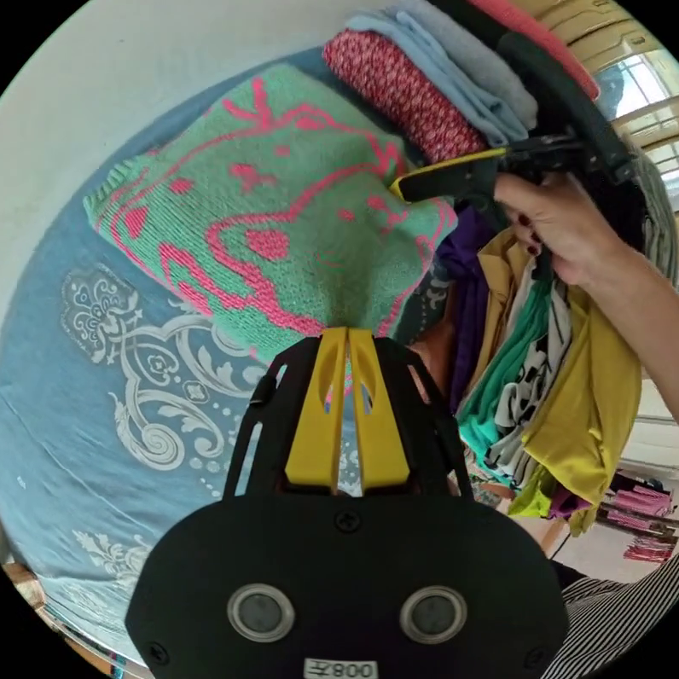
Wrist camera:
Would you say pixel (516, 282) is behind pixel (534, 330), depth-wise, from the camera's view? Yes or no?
yes

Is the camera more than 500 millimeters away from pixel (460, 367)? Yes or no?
no

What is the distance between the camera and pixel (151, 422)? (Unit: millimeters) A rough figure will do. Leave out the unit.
258

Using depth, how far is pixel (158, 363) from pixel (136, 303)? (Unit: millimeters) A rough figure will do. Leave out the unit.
87

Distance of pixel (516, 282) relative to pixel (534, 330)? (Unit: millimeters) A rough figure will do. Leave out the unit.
89

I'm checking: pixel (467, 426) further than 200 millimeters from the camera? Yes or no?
yes

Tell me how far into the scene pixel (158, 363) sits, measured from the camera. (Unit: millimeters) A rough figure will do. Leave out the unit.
263

